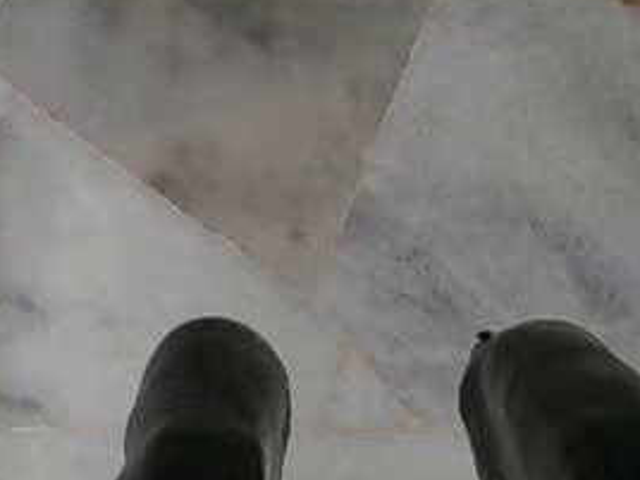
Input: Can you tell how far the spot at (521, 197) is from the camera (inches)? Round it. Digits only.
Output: 28
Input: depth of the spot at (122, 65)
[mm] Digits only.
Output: 726
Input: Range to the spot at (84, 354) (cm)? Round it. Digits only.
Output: 66
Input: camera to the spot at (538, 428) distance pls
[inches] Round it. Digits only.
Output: 3
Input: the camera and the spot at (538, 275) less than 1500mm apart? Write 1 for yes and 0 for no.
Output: 1
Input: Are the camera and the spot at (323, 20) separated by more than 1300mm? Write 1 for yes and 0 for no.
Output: 0
